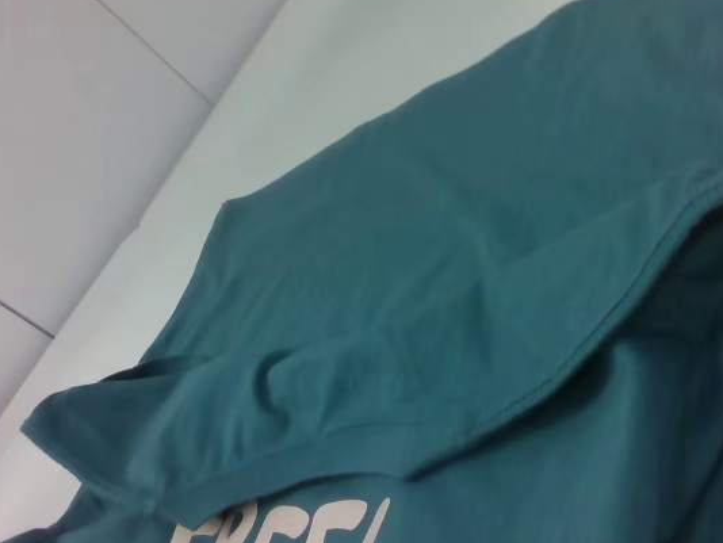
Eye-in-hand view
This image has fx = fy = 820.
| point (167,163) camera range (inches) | 42.9 |
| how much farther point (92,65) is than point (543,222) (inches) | 25.9 |
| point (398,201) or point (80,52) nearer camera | point (398,201) |
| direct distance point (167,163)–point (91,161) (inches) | 4.0 |
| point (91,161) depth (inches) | 40.3 |
